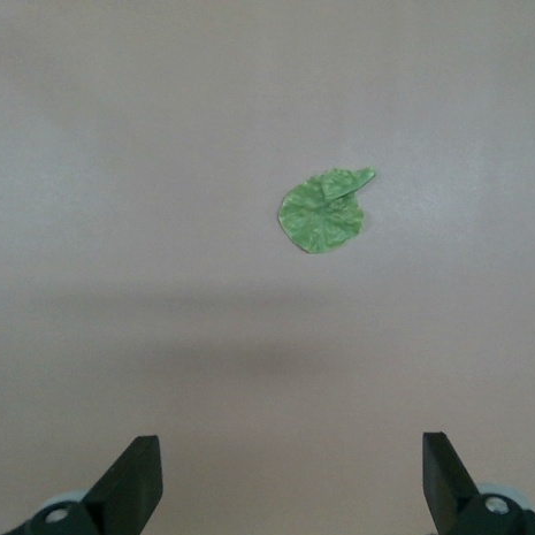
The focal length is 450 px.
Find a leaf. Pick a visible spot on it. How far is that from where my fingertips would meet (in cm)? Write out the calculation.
Where the fingertips would meet: pixel (293, 440), depth ~ 16.4 cm
Leaf: pixel (321, 215), depth ~ 62.5 cm
Forward = object depth - fingertip depth = 62.5 - 16.4 = 46.1 cm
Right of the fingertips ~ 0.9 cm
Down from the fingertips ~ -14.7 cm
Distance = sqrt(forward**2 + right**2 + down**2) = sqrt(46.1**2 + 0.9**2 + (-14.7)**2) = 48.4 cm
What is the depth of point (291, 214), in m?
0.626
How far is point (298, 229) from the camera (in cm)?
62.8
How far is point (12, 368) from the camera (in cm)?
65.7
